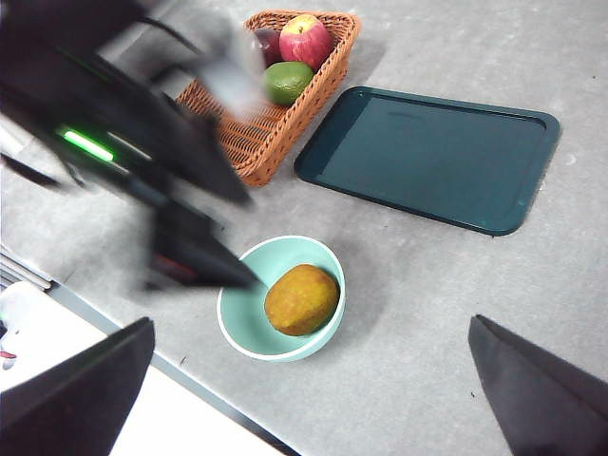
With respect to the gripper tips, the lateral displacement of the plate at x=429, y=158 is 132mm right.
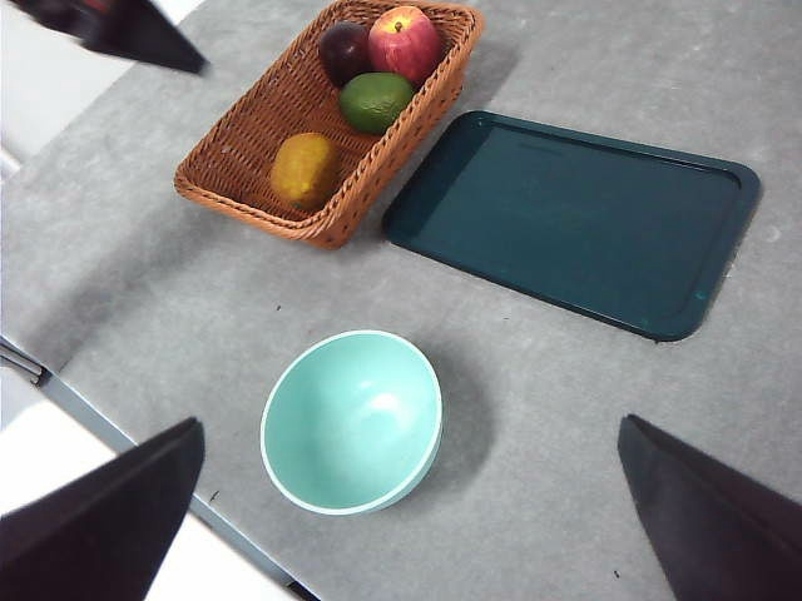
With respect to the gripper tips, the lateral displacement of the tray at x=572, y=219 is 128mm right.
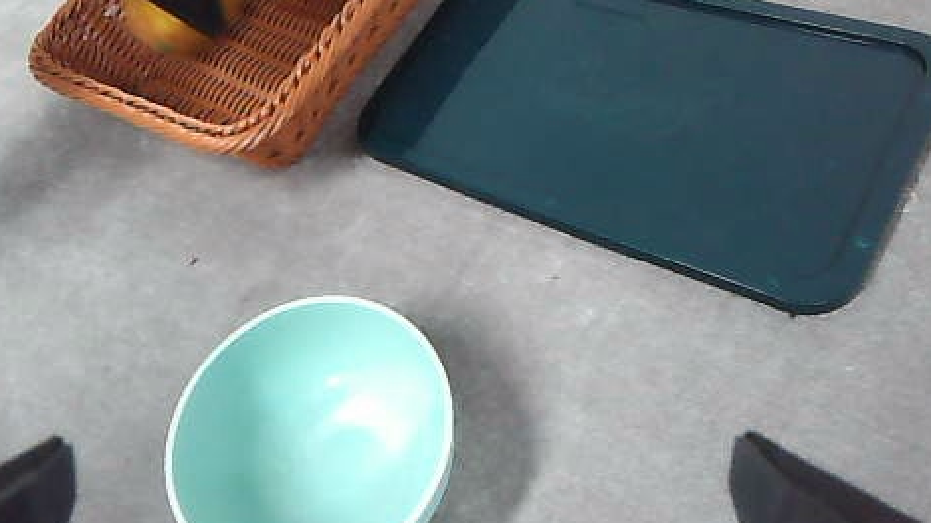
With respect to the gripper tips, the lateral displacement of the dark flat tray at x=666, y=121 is 132mm right.
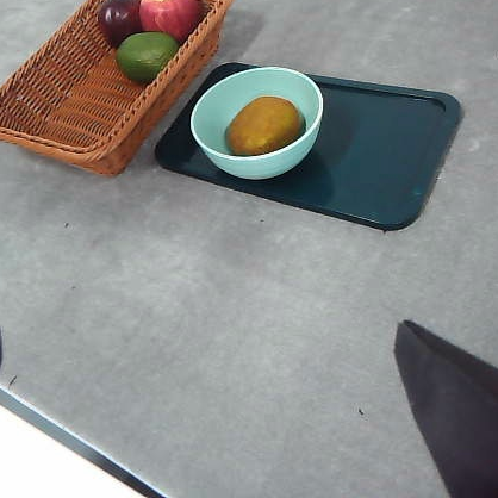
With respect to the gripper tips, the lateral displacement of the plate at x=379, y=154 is 165mm right.
